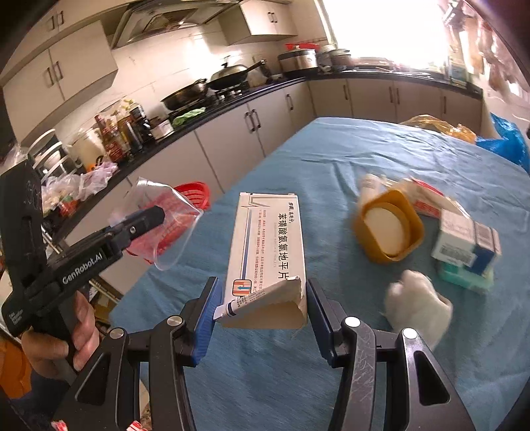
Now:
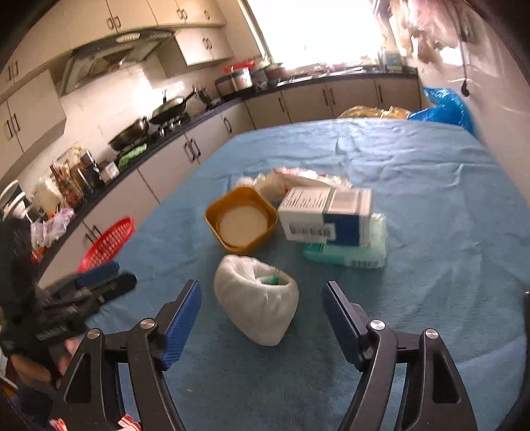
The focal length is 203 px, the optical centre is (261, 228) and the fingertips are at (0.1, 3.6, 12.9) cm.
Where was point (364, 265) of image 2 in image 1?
[480, 291]
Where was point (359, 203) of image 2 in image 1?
[494, 241]
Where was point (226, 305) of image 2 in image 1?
[411, 320]
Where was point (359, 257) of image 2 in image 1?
[479, 284]
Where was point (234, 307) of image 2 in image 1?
[421, 324]
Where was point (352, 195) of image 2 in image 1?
[487, 231]
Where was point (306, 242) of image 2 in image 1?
[446, 262]
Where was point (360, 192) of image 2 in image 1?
[491, 230]
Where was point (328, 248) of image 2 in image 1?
[462, 272]
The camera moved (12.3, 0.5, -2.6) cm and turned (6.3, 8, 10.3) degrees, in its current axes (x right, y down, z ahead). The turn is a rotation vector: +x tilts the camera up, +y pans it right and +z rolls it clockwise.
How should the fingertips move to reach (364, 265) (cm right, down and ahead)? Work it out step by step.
Same point in image 1: (480, 291)
Lens distortion: too large to triangulate
Depth by eye ≈ 15.2 cm
Right of the camera ≈ 8.6 cm
Down from the camera ≈ 3.1 cm
Offset = (right, down, depth) - fingertips = (8.6, 3.1, 15.2) - (0.1, 3.6, 12.9) = (8.5, -0.5, 2.3) cm
Between the fingers? no
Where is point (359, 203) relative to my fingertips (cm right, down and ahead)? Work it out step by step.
Same point in image 1: (494, 241)
Lens distortion: too large to triangulate
Depth by eye ≈ 14.2 cm
Right of the camera ≈ 7.6 cm
Down from the camera ≈ -1.9 cm
Offset = (right, down, depth) - fingertips = (7.6, -1.9, 14.2) - (0.1, 3.6, 12.9) = (7.5, -5.5, 1.3) cm
Between the fingers? no
